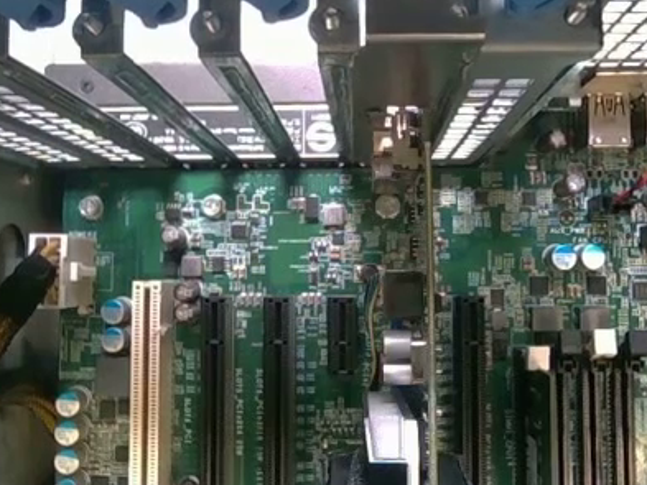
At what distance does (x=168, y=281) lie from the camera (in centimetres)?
21.0

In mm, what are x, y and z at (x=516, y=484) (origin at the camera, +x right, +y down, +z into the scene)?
(62, 78, 208)

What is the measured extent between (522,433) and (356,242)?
8.2 centimetres

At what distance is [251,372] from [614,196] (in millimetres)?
130

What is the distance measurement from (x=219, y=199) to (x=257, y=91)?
0.289ft

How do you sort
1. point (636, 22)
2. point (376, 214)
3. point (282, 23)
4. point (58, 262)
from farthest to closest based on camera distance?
1. point (376, 214)
2. point (58, 262)
3. point (636, 22)
4. point (282, 23)

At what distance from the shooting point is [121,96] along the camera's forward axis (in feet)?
0.467

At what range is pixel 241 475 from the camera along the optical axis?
0.700 ft

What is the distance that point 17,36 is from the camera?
0.373 feet

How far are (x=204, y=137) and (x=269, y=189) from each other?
0.140 ft

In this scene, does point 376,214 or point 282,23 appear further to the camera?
point 376,214

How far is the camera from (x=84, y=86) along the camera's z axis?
0.134m

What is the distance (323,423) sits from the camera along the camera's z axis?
21.3 centimetres

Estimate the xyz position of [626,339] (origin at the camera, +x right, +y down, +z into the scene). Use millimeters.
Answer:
(92, 29, 193)

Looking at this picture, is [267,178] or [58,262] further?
[267,178]

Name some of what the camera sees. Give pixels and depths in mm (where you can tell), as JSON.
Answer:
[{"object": "green motherboard", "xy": [262, 242], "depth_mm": 218}, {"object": "gpu", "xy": [405, 351]}]

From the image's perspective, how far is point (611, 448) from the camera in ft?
0.669

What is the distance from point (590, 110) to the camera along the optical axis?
19.7 centimetres
